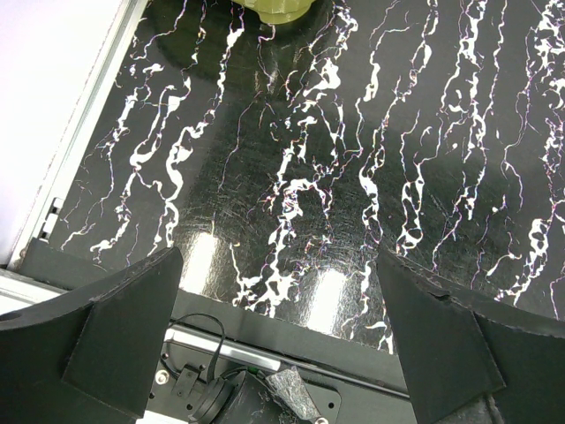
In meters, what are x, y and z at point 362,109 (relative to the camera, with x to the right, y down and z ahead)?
(0.094, -0.127, 0.413)

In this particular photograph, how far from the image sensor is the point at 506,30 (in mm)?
444

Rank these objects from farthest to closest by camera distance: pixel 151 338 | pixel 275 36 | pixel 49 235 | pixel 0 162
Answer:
pixel 275 36 > pixel 49 235 > pixel 0 162 > pixel 151 338

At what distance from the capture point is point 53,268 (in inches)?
14.40

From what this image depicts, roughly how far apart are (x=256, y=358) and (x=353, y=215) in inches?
7.48

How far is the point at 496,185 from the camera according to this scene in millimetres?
415

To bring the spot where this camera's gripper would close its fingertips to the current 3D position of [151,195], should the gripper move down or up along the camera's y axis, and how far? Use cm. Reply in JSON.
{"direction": "up", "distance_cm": 4.1}

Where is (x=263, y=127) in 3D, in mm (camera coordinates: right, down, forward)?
(-24, -102, 400)

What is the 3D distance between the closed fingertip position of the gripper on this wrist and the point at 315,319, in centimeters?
25.0

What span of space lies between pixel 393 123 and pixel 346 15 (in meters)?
0.150

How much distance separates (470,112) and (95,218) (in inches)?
18.04

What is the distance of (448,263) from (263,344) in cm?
23.1

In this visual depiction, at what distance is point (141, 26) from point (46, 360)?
44.0 cm

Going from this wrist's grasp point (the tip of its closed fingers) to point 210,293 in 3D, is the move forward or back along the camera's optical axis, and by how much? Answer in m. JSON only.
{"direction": "forward", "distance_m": 0.222}

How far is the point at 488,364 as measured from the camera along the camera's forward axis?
0.072 metres

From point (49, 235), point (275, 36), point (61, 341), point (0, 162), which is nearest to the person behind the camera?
point (61, 341)

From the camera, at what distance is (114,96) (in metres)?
0.390

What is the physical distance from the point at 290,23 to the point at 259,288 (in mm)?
320

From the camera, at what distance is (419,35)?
433 mm

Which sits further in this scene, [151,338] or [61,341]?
[151,338]

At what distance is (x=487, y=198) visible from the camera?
412mm

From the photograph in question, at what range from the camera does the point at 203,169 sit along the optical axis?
388 millimetres

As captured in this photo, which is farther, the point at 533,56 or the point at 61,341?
the point at 533,56

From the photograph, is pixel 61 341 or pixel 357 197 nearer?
pixel 61 341

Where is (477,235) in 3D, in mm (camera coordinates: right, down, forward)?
(229, 24, 405)

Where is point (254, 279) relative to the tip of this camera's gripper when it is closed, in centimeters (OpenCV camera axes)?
(-3.0, 5.1, 22.8)

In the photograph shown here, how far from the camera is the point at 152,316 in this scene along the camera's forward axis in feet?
0.385
